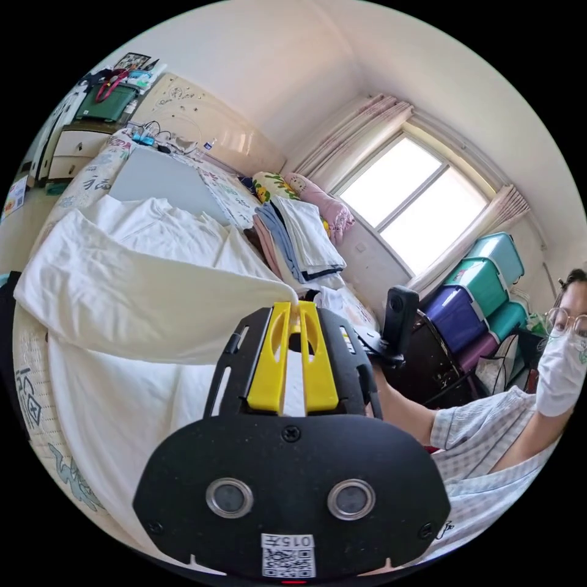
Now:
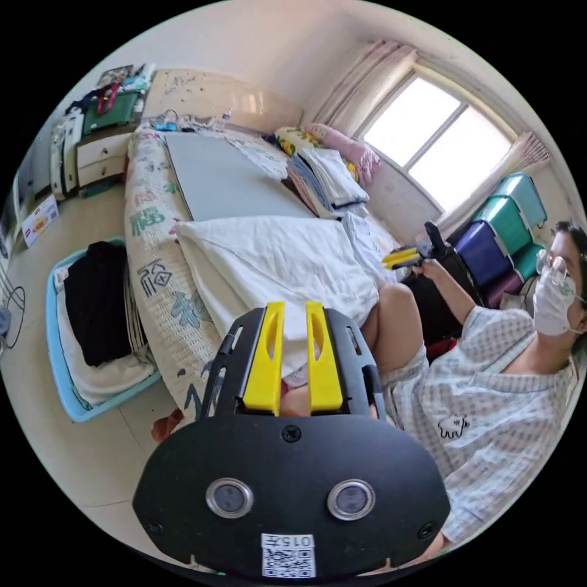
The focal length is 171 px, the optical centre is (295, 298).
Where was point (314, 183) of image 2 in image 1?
[284, 242]
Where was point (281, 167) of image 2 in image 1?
[249, 214]
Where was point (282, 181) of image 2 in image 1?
[244, 232]
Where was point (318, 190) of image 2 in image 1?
[288, 252]
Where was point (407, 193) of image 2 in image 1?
[377, 256]
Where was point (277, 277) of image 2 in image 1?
hidden
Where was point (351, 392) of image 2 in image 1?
on the gripper
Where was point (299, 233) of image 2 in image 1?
hidden
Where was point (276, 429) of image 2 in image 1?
on the gripper
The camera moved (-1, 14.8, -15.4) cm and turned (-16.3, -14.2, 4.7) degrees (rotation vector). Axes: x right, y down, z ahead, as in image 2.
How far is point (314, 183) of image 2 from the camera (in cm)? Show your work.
Match in image 1: (284, 242)
Lens distortion: too large to triangulate
Depth ~ 62.2 cm
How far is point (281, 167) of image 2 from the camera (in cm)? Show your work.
Match in image 1: (249, 214)
Lens distortion: too large to triangulate
Depth ~ 87.0 cm
